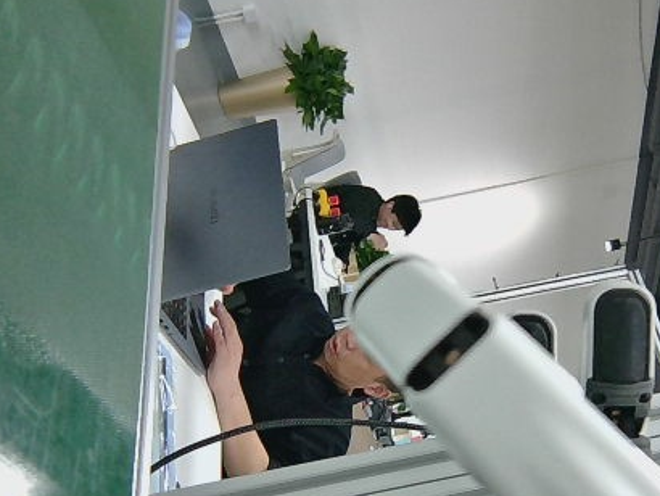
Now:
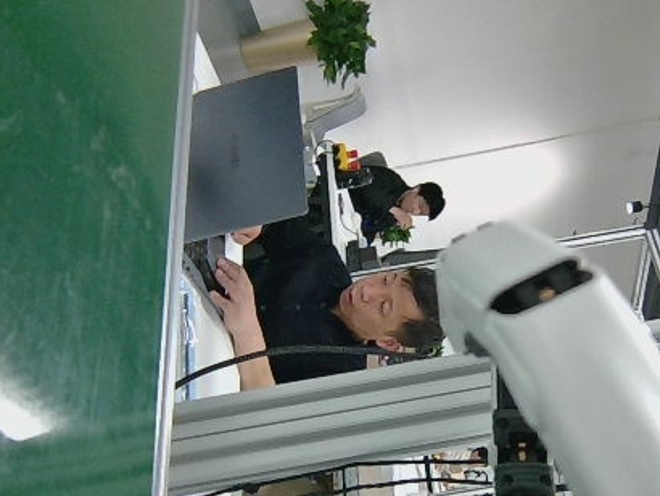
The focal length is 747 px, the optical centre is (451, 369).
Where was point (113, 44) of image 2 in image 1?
[77, 122]
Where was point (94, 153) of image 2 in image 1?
[54, 247]
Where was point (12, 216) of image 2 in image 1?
out of view
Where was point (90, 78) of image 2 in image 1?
[51, 163]
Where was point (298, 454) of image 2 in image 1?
out of view
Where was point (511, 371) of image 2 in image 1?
moved
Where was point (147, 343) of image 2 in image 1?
[115, 450]
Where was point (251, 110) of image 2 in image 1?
[230, 165]
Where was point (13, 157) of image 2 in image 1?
out of view
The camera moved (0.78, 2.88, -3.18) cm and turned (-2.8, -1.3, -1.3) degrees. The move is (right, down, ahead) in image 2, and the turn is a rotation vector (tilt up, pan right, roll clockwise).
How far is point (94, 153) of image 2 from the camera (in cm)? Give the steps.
Match in image 1: (54, 247)
Lens distortion: small
With the camera's turn undone = (54, 247) rotated by (2.8, 1.3, 1.3) degrees = (75, 202)
Parallax in y = 202 - 153 = 49 px
Pixels from centre = 202 - 369 = -167 px
Depth = (focal length * move down - pixels from centre * move ahead) / parallax = (747 * 2.88 - (-167) * (-3.18)) / 49 = (2151.36 - 531.06) / 49 = 1620.3 / 49 = 33.1 cm
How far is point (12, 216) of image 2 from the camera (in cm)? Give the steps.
Match in image 1: out of view, so can't triangulate
Depth by eye: about 26.3 cm
